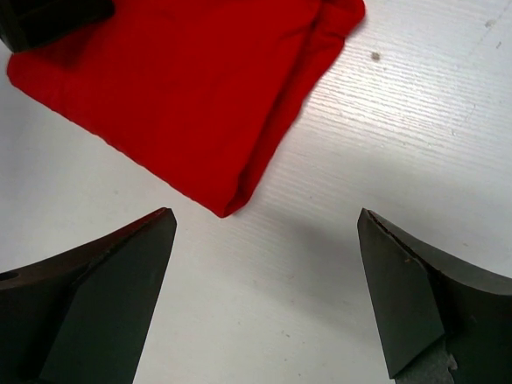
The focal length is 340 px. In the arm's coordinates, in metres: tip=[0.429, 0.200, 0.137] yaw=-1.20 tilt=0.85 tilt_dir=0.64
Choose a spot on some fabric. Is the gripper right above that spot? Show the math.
Fabric: at (193, 81)
Going straight down, the gripper lands at: (317, 188)
Error right in the picture ≈ -0.095 m
Error up in the picture ≈ 0.082 m
Picture right, in the arm's axes = (cos(yaw), sin(yaw)) = (cos(-1.20), sin(-1.20)) = (0.362, -0.932)
Picture up, in the arm's axes = (-sin(yaw), cos(yaw)) = (0.932, 0.362)
Move = error right × picture right + error up × picture up = -0.095 × (0.362, -0.932) + 0.082 × (0.932, 0.362) = (0.042, 0.118) m
Goal = tip + move = (0.429, 0.200) + (0.042, 0.118) = (0.471, 0.318) m
Length of the move = √(0.042² + 0.118²) = 0.125 m
Lined up (within 0.02 m)? 0.125 ≥ 0.02, so no
